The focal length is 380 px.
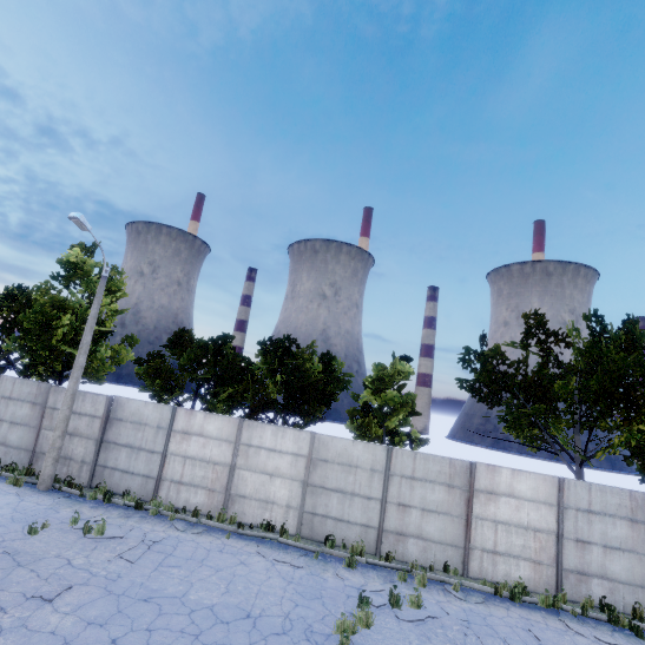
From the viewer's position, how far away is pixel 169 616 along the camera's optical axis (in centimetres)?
817

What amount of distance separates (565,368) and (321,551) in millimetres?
13829

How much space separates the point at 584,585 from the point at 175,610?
1269 centimetres

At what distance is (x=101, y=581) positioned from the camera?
894 cm

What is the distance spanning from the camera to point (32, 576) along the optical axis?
28.4 ft

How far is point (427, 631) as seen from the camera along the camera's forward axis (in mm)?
9458

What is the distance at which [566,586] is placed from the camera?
12.8 m

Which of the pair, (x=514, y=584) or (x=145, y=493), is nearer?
(x=514, y=584)

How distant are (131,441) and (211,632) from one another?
30.7 ft

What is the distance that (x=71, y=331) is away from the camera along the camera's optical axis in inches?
684

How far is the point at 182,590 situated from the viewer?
9235mm

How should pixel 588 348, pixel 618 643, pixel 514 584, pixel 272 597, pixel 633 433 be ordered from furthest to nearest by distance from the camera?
1. pixel 588 348
2. pixel 633 433
3. pixel 514 584
4. pixel 618 643
5. pixel 272 597

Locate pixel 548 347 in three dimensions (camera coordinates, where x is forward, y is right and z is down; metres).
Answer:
(19.47, 11.32, 1.28)

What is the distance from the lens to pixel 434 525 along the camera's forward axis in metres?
13.5

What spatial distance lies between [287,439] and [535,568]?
9.35m

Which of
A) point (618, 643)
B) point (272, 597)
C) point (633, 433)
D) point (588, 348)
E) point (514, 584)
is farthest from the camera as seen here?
point (588, 348)

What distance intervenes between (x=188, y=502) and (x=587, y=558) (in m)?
14.0

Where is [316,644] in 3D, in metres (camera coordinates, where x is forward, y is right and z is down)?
(8.18, -0.15, 6.86)

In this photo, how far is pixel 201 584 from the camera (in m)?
9.65

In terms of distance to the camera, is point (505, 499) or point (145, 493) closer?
point (505, 499)

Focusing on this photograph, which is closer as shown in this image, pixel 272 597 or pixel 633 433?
pixel 272 597

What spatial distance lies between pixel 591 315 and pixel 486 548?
1047 cm

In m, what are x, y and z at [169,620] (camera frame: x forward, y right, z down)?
(8.03, -3.28, 6.35)
